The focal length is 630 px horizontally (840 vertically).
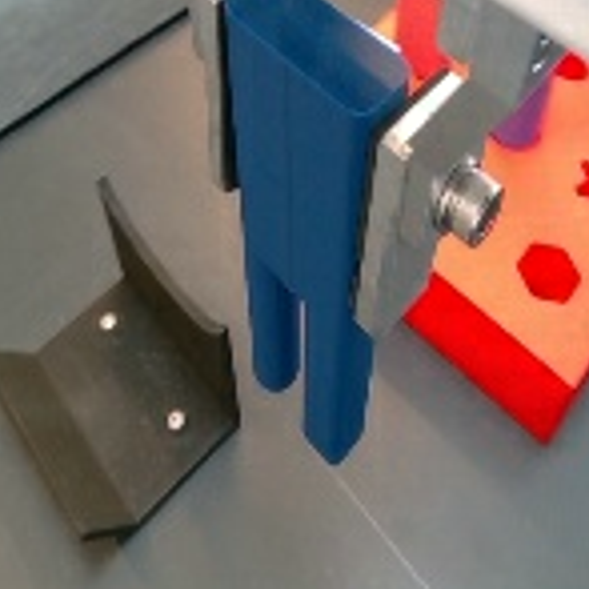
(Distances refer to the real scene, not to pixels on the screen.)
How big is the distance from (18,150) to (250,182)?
0.42 m

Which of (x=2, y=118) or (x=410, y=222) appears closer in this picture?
(x=410, y=222)

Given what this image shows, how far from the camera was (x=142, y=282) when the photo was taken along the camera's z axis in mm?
396

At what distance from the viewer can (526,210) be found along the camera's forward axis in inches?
15.47

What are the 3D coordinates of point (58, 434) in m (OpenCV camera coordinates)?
(-0.137, 0.061, 0.355)

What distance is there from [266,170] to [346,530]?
245mm

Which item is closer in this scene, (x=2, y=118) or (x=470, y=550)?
(x=470, y=550)

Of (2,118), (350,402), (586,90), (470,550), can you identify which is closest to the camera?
(350,402)

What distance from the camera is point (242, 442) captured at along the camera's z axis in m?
0.38

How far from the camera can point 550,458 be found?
1.203 ft

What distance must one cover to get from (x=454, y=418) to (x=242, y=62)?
0.954 feet

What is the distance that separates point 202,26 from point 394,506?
0.27 m

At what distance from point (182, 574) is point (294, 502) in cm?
7.0

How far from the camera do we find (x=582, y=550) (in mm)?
340

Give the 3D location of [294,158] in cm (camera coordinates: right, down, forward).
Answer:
(0.0, -2.0, 12.7)

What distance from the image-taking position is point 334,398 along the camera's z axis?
0.16m

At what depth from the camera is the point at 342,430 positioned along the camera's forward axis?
0.17 meters

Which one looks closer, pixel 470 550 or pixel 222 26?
pixel 222 26

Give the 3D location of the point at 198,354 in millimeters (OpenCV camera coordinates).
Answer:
(-56, 27, 366)

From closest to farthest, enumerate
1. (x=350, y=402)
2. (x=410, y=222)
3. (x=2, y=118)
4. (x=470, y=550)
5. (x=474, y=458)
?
1. (x=410, y=222)
2. (x=350, y=402)
3. (x=470, y=550)
4. (x=474, y=458)
5. (x=2, y=118)

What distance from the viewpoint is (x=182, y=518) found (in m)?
0.35

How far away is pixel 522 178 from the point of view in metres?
0.41

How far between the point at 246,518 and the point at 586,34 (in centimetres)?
31.0
